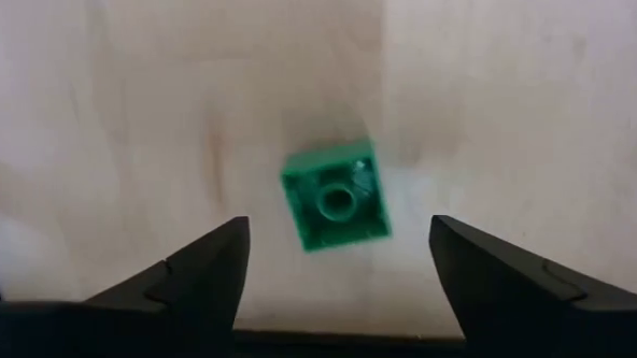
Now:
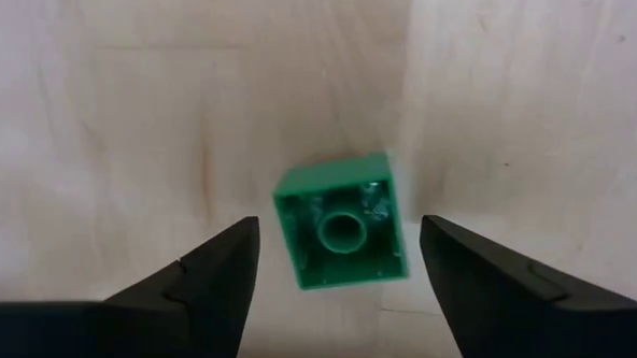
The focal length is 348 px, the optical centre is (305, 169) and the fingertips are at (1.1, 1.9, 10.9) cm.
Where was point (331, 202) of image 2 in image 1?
[327, 179]
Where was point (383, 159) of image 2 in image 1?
[367, 140]
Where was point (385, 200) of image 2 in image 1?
[370, 175]
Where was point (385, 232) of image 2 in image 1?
[372, 201]
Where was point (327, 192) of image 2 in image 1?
[323, 171]
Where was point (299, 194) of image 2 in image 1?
[299, 174]
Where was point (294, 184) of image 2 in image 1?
[294, 166]
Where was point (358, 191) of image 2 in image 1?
[348, 169]
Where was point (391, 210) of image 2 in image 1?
[375, 182]
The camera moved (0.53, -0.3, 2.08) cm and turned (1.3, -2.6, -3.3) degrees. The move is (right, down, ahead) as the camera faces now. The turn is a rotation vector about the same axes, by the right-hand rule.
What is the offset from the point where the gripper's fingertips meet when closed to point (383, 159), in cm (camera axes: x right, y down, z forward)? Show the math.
Match in image 1: (367, 140)
Lens distortion: small
Without the rotation = (367, 140) rotated by (-1.3, 2.6, 3.3) degrees = (385, 152)
Shift in y = 152 - 159 = -7 px, too small to triangulate
Depth by eye ~ 9.6 cm
Right of the camera = (x - centre x) * depth / focal length = (383 - 305) * 9.6 / 348 = 2.2 cm
Down from the camera = (y - centre y) * depth / focal length = (159 - 169) * 9.6 / 348 = -0.3 cm
Offset = (right, down, depth) - fingertips = (2.2, -0.3, 9.6) - (1.1, 1.9, 10.9) = (1.1, -2.2, -1.3) cm
Between the fingers? no
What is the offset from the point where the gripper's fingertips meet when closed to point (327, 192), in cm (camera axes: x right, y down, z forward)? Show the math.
Match in image 1: (323, 171)
Lens distortion: small, but the parallax is too slight for a reliable depth
Depth by eye ~ 9.3 cm
Right of the camera = (x - centre x) * depth / focal length = (327 - 305) * 9.3 / 348 = 0.6 cm
Down from the camera = (y - centre y) * depth / focal length = (192 - 169) * 9.3 / 348 = 0.6 cm
Offset = (right, down, depth) - fingertips = (0.6, 0.6, 9.3) - (1.1, 1.9, 10.9) = (-0.5, -1.3, -1.6) cm
Between the fingers? maybe
